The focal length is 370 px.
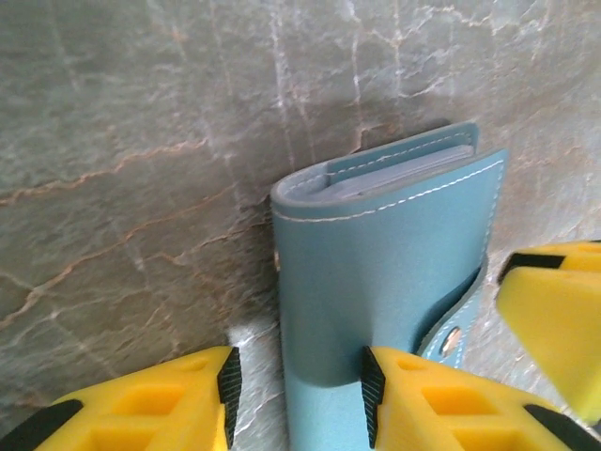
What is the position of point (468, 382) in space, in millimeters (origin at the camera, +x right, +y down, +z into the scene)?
(33, 30, 70)

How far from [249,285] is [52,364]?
0.137ft

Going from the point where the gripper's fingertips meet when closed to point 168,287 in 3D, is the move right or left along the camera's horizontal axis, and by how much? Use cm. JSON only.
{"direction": "left", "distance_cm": 2.8}

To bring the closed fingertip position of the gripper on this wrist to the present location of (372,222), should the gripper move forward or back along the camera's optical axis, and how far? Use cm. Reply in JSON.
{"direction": "back", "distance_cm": 1.7}

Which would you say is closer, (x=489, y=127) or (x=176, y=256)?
(x=176, y=256)

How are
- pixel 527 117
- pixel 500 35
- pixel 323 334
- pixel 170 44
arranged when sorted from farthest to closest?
pixel 527 117, pixel 500 35, pixel 323 334, pixel 170 44

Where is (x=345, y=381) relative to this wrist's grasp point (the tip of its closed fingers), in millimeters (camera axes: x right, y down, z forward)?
(11, 5, 1)

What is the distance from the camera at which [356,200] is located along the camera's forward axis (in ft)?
0.24

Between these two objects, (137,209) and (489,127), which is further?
(489,127)

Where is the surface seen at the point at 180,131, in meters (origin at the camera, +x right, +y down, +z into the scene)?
(-0.021, -0.017, 0.068)

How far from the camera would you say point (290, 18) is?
0.238 ft

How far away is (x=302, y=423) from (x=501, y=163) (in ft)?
0.30

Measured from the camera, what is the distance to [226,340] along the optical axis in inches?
3.58

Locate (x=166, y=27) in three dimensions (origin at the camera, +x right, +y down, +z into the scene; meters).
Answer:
(-0.021, -0.033, 0.061)

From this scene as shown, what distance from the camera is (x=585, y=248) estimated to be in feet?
0.43

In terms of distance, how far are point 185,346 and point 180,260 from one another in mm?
22

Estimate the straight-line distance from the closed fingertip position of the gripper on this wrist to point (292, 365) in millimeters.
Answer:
2

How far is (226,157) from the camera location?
7.5 cm

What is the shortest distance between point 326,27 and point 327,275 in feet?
0.17

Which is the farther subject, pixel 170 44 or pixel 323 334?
pixel 323 334

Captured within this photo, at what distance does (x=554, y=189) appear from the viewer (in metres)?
0.18

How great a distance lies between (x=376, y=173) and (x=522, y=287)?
61mm

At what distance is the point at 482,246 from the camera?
0.363 ft

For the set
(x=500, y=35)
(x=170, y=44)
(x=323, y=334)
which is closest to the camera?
(x=170, y=44)

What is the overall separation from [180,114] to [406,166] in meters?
0.06

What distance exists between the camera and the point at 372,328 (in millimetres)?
91

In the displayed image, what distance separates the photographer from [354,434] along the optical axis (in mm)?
108
